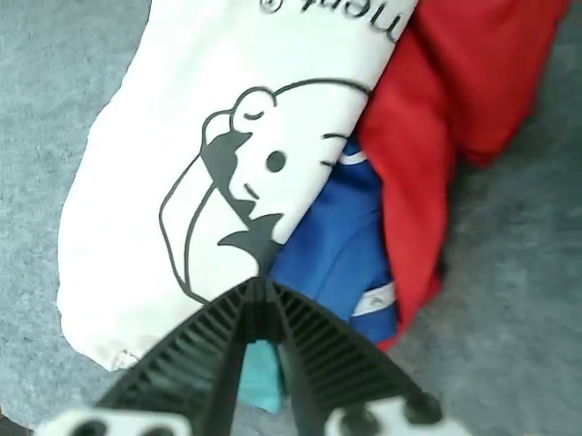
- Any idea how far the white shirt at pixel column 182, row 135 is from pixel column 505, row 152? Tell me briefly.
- Roughly 16.1 centimetres.
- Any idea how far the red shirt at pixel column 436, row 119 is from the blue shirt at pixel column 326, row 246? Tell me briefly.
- Roughly 7.5 centimetres.
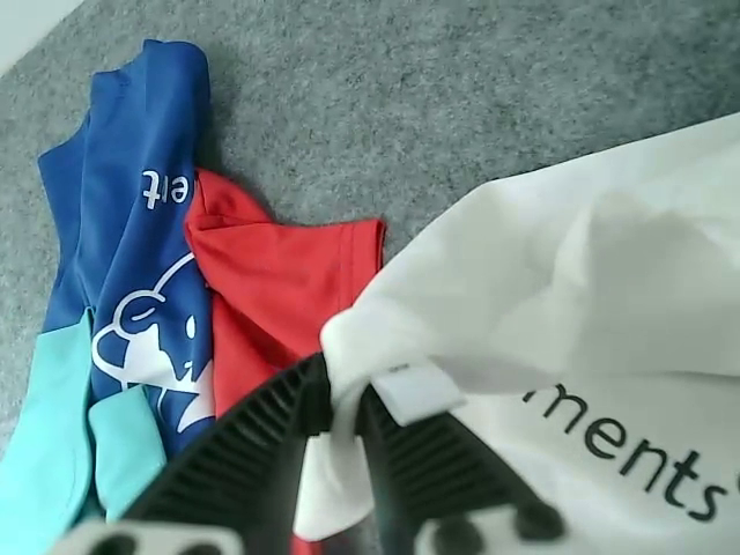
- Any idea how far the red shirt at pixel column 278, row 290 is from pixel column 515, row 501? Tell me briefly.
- Roughly 17.0 centimetres.
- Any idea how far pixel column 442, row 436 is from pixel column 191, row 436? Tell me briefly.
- Roughly 15.6 centimetres.
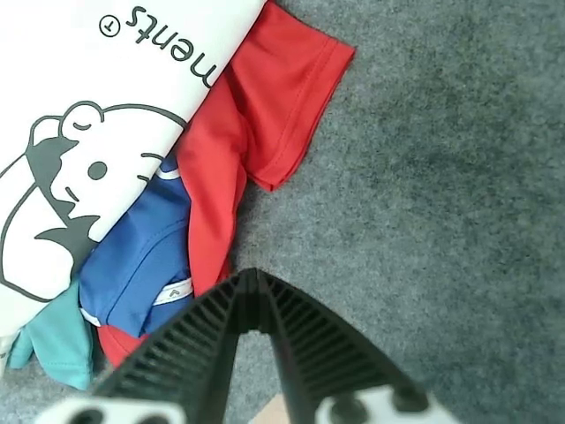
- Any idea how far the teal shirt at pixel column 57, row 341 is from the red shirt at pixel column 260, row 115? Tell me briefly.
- Roughly 19.5 centimetres.
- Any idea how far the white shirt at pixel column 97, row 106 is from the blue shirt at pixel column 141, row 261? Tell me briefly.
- Roughly 8.8 centimetres.
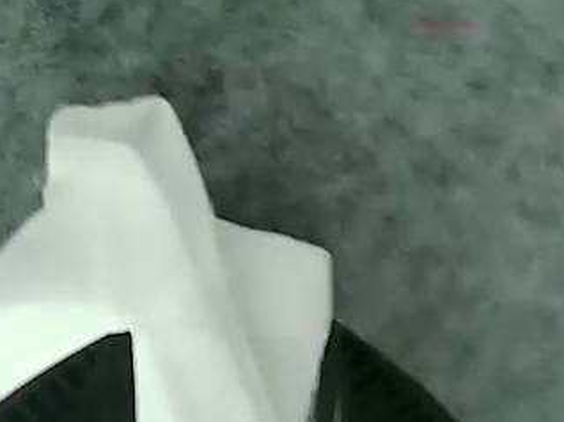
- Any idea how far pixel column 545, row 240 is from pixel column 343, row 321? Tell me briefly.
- Roughly 4.8 centimetres.
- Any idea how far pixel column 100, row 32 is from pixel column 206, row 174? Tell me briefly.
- Roughly 3.9 centimetres.
